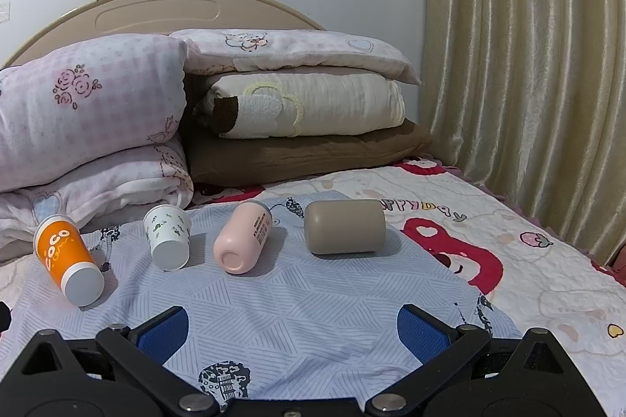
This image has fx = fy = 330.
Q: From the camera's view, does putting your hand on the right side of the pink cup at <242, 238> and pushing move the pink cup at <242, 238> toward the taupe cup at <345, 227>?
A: no
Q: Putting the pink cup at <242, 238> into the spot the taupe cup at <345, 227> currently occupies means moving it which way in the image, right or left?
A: right
